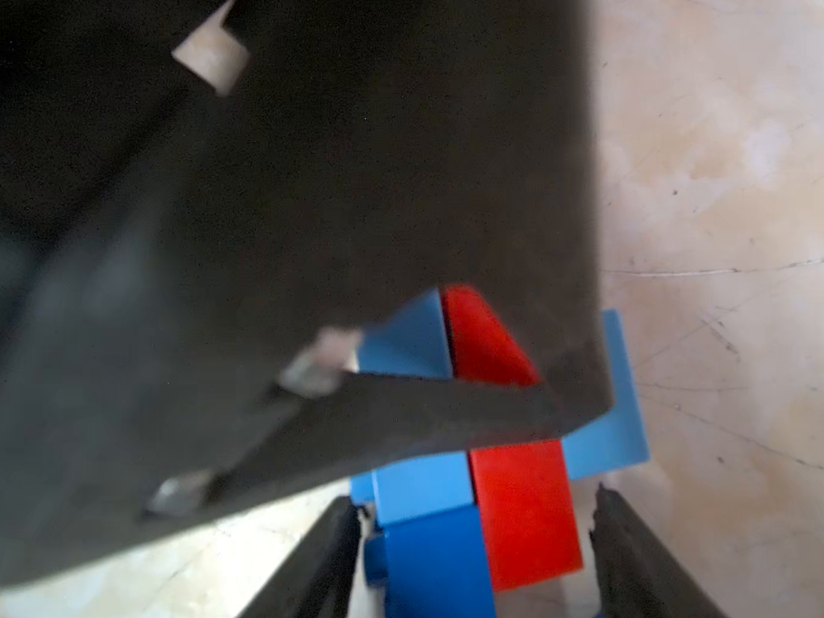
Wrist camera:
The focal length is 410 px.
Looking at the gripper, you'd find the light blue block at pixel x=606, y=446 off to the right in this shot.
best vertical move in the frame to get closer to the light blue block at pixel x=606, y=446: up
